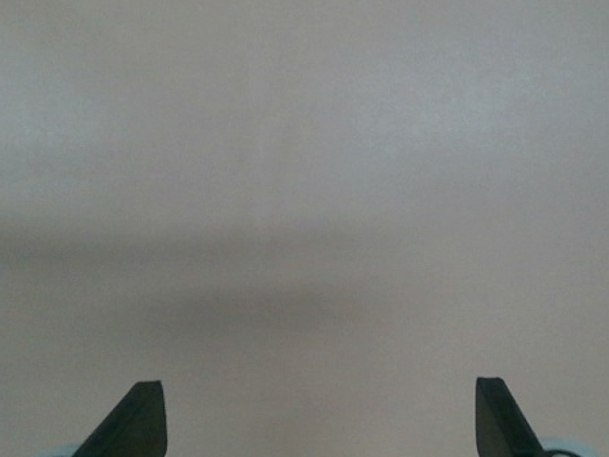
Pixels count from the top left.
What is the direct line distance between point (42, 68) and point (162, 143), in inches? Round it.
7 in
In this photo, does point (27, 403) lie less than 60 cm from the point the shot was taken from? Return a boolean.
False
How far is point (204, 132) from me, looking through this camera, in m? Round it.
0.64 m
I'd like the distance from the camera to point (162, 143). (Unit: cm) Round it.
65 cm
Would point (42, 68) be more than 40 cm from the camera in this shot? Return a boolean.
True
